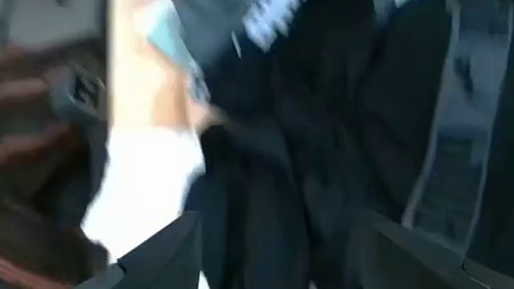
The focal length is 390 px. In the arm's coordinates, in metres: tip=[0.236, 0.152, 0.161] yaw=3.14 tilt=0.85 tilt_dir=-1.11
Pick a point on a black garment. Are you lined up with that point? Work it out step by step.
Black garment: at (336, 99)
Going straight down, the gripper lands at: (381, 272)
Gap right in the image ≈ -0.011 m
Gap up in the image ≈ 0.113 m
Image right, in the arm's axes = (cos(yaw), sin(yaw)) = (cos(3.14), sin(3.14)) = (-1.000, 0.002)
Image up, in the arm's axes = (-sin(yaw), cos(yaw)) = (-0.002, -1.000)
Move = gap right · image right + gap up · image up = -0.011 · (-1.000, 0.002) + 0.113 · (-0.002, -1.000) = (0.011, -0.113) m
New position = tip + move = (0.236, 0.152) + (0.011, -0.113) = (0.247, 0.039) m
Length of the move = √(0.011² + (-0.113)²) = 0.114 m
Lined up (within 0.02 m)? 0.114 ≥ 0.02, so no
